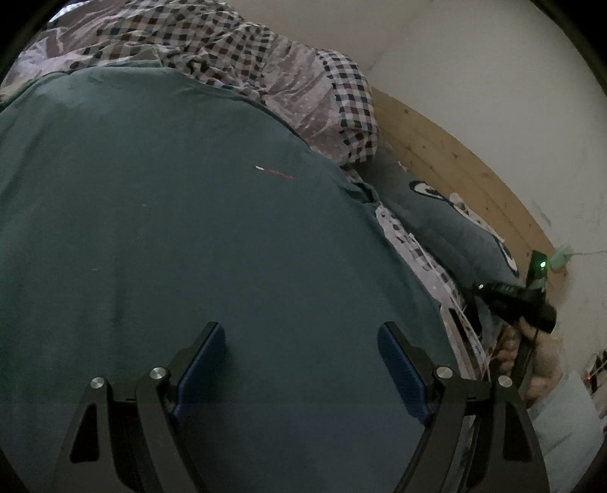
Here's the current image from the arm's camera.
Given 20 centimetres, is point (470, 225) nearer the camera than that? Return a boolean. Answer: false
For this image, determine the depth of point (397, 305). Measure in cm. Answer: approx. 23.3 centimetres
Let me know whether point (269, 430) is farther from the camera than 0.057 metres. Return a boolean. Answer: true
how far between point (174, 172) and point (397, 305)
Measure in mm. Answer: approx. 258 millimetres
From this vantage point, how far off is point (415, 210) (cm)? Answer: approx. 61.6 centimetres
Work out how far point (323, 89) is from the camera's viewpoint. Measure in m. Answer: approx. 0.557 metres
